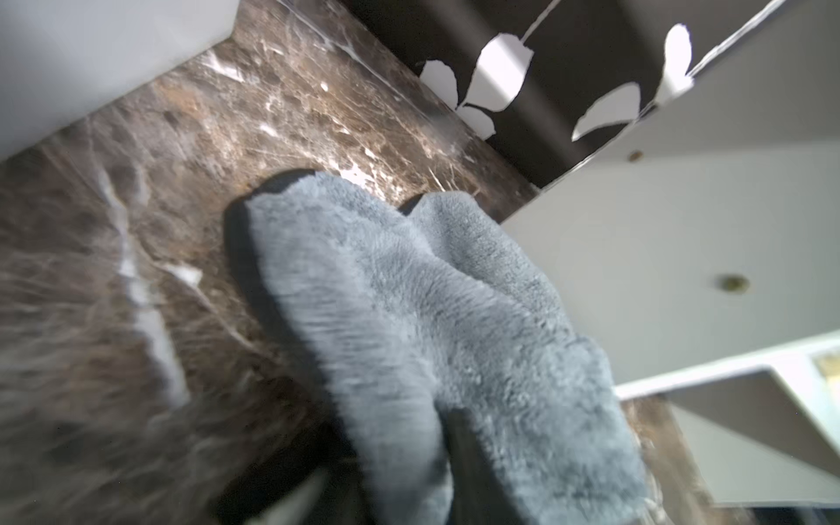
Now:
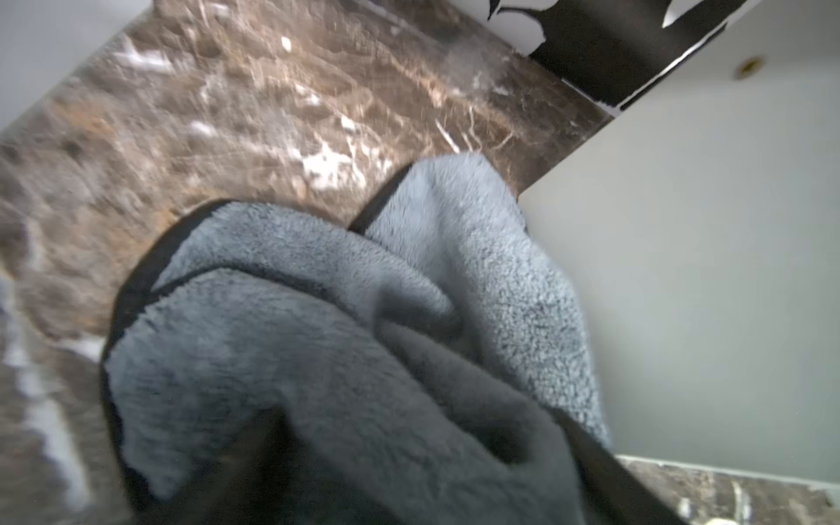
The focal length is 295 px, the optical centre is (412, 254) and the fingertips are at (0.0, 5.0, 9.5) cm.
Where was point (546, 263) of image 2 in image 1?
[528, 261]
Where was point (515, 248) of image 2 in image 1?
[512, 247]
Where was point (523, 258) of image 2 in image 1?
[519, 253]
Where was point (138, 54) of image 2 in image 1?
[220, 68]
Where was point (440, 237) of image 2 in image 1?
[448, 247]
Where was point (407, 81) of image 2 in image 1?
[407, 135]
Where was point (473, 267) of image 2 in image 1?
[481, 262]
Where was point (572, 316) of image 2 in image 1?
[552, 291]
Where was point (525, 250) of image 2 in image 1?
[518, 250]
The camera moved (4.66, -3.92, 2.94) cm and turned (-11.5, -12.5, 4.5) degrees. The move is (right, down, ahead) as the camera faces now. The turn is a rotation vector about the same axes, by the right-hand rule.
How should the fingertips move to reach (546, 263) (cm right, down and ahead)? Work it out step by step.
Same point in image 1: (528, 261)
Lens distortion: small
Without the rotation = (528, 261) rotated by (11.5, 12.5, -4.5) degrees = (612, 185)
Parallax in y = 185 - 263 = -78 px
Pixels from centre = 185 - 254 = -69 px
Depth = (focal length * move down - pixels from centre * move ahead) / parallax = (295 * (-3.92) - (-69) * 2.94) / (-78) = (-1156.4 - (-202.86)) / (-78) = -953.54 / (-78) = 12.2 cm
Right of the camera = (x - centre x) * depth / focal length = (546 - 412) * 12.2 / 295 = 5.5 cm
Down from the camera = (y - centre y) * depth / focal length = (263 - 254) * 12.2 / 295 = 0.4 cm
Offset = (right, down, depth) - fingertips = (5.5, 0.4, 12.2) - (0.0, 5.0, 9.5) = (5.5, -4.6, 2.7) cm
Between the fingers? no
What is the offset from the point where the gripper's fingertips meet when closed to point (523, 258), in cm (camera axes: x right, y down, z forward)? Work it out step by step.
Same point in image 1: (519, 253)
Lens distortion: small
Without the rotation = (519, 253) rotated by (11.5, 12.5, -4.5) degrees = (601, 177)
Parallax in y = 177 - 258 = -81 px
Pixels from centre = 177 - 254 = -77 px
Depth = (focal length * move down - pixels from centre * move ahead) / parallax = (295 * (-3.92) - (-77) * 2.94) / (-81) = (-1156.4 - (-226.38)) / (-81) = -930.02 / (-81) = 11.5 cm
Right of the camera = (x - centre x) * depth / focal length = (523 - 412) * 11.5 / 295 = 4.3 cm
Down from the camera = (y - centre y) * depth / focal length = (258 - 254) * 11.5 / 295 = 0.2 cm
Offset = (right, down, depth) - fingertips = (4.3, 0.2, 11.5) - (0.0, 5.0, 9.5) = (4.3, -4.8, 2.0) cm
Between the fingers? no
